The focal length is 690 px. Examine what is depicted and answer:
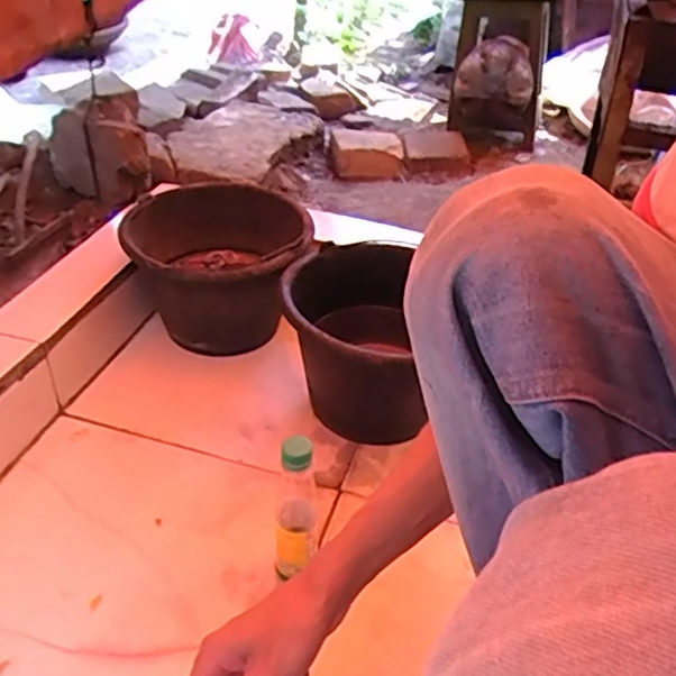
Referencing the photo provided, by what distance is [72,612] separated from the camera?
2.292 ft

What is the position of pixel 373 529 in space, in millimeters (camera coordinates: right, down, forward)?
(25, 133, 481)

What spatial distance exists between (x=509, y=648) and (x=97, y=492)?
0.758 m

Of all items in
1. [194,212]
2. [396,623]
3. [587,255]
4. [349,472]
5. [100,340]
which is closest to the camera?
[587,255]

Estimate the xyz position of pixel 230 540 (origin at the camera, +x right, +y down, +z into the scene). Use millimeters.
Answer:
(-121, 228, 780)

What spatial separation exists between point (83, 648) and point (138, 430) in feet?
1.004

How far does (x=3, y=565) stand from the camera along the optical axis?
733 millimetres

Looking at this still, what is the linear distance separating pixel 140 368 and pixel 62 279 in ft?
0.544

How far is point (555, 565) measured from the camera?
157 mm

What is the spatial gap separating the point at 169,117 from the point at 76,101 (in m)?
0.499

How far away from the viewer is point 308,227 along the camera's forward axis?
1001 mm

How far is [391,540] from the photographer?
1.590 feet

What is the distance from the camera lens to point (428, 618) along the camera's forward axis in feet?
2.385

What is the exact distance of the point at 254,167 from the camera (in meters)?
1.924

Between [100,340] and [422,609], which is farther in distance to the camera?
[100,340]

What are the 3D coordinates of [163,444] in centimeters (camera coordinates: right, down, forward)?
(-22.6, 13.7, 89.7)

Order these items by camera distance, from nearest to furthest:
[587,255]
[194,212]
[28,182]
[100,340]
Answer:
[587,255]
[100,340]
[194,212]
[28,182]

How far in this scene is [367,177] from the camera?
7.000ft

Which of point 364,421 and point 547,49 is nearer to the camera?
point 364,421

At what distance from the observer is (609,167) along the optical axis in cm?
138.8

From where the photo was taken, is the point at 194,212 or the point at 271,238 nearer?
the point at 194,212

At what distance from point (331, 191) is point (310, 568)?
1700mm

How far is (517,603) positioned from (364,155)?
217.0 cm
